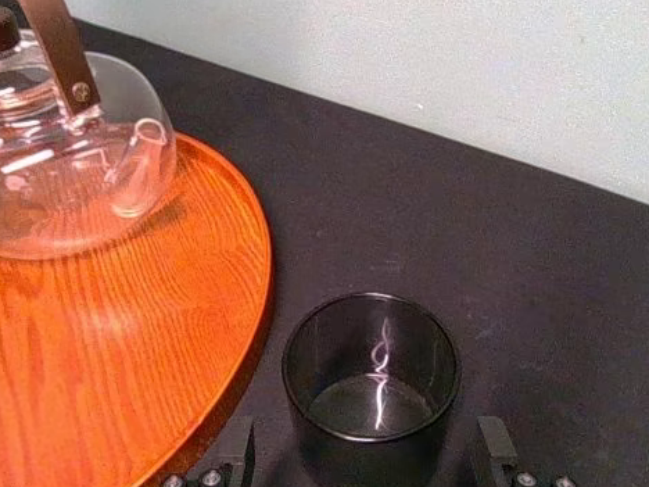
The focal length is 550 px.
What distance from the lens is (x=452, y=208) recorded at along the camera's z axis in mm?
343

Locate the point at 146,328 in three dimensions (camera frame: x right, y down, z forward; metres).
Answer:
(-0.092, 0.044, 0.284)

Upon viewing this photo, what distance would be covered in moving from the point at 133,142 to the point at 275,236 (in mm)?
100

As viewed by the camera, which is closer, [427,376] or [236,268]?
[427,376]

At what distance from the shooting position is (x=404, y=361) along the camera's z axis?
9.49 inches

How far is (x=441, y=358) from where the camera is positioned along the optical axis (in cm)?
21.0

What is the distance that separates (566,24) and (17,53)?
0.303m

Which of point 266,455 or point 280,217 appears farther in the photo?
point 280,217

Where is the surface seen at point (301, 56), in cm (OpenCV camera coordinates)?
(-1.8, -15.3, 45.5)

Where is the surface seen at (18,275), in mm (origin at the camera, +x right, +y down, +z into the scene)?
(-177, 19, 321)

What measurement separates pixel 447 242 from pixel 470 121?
0.116 metres

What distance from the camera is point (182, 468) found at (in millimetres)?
225

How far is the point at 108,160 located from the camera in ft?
0.973

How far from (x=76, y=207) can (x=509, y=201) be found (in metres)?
0.255

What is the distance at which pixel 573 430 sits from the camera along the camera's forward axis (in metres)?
0.229

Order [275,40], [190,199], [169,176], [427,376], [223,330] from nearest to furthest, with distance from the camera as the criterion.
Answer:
1. [427,376]
2. [223,330]
3. [169,176]
4. [190,199]
5. [275,40]

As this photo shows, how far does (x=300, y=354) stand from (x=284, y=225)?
139 mm

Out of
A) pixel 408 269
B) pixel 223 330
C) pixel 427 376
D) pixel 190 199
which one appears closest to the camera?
pixel 427 376

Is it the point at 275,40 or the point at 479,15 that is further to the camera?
the point at 275,40

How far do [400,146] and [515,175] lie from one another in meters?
0.084

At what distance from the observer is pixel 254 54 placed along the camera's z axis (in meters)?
0.488

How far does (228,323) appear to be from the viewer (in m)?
0.282

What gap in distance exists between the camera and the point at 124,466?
22.9 centimetres
